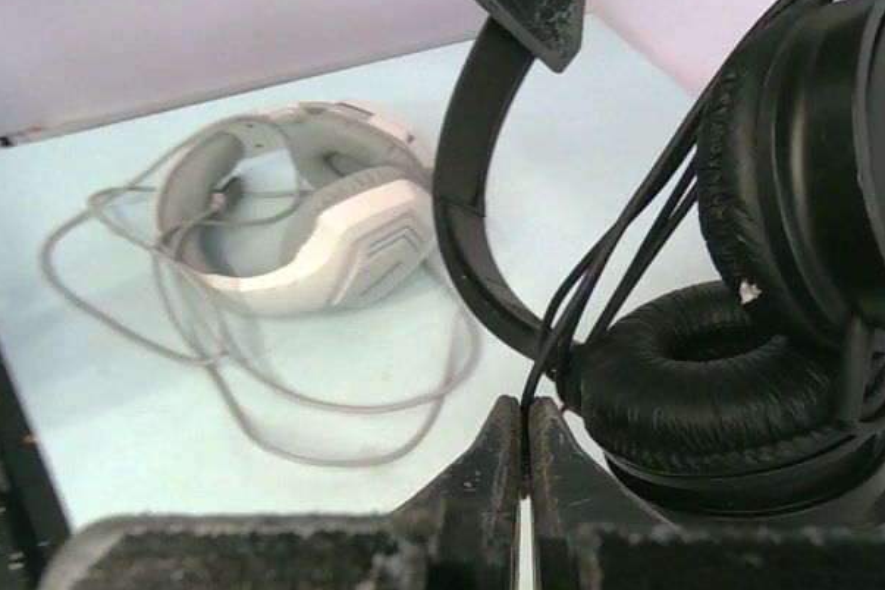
Prompt: Should an alarm that triggers when the white headset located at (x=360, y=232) is left of the gripper in the camera view stay silent?
Response: No

Prompt: From the camera's view, to sweep the white headset away from the gripper, do you sweep to the right?
Response: No

